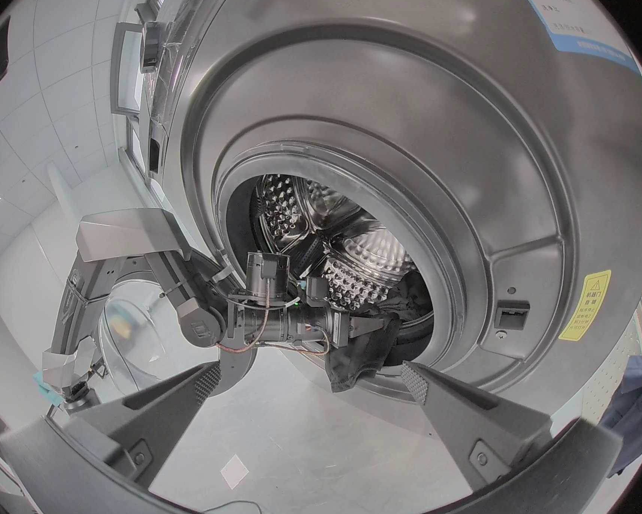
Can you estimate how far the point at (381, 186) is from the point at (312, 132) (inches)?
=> That's roughly 2.1 in.
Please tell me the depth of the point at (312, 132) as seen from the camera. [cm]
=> Roughly 10.6 cm from the viewpoint.
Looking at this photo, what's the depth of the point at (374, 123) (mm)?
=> 85 mm from the camera.
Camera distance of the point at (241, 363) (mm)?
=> 383 mm, roughly.
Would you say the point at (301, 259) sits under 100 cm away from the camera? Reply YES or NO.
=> YES
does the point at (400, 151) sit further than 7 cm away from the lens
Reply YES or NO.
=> YES
